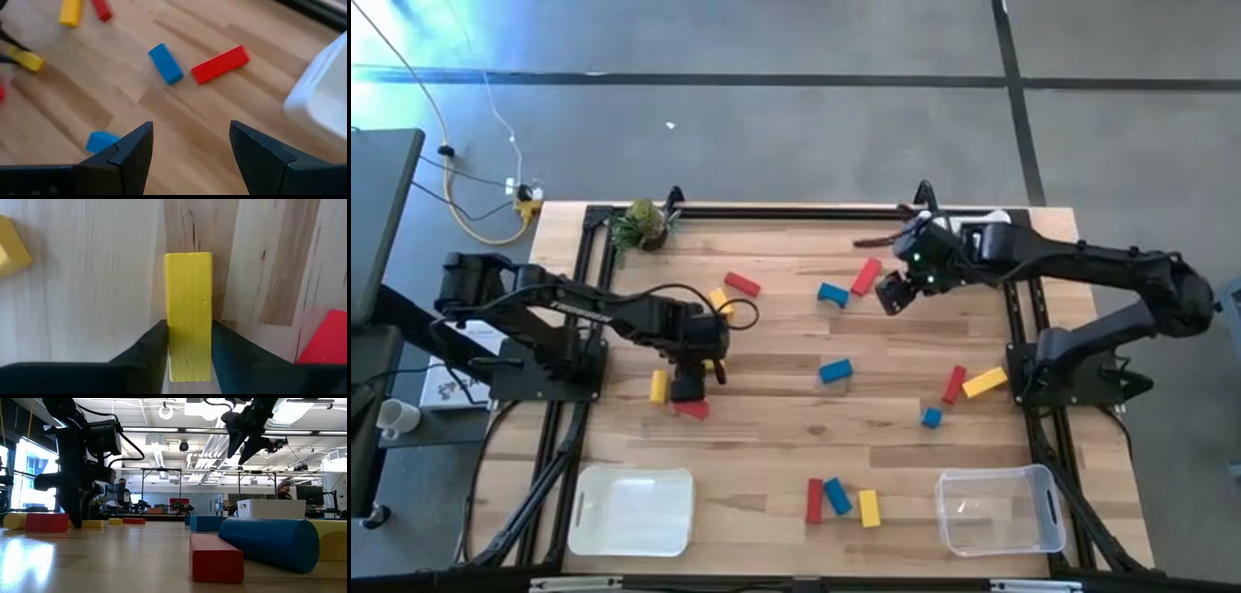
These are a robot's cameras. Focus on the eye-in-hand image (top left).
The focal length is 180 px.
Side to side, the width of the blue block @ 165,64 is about 33 millimetres.
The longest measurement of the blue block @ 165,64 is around 66 millimetres.
